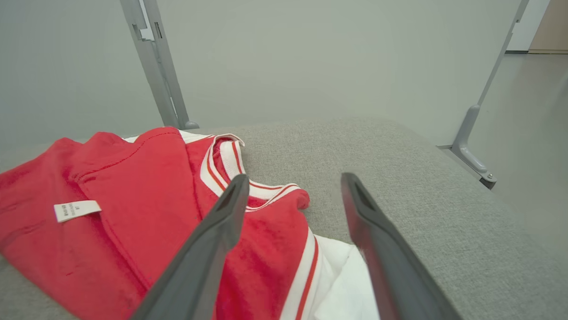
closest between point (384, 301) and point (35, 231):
point (384, 301)
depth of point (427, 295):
5.7 cm
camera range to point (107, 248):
17.6 cm
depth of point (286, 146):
33.6 cm
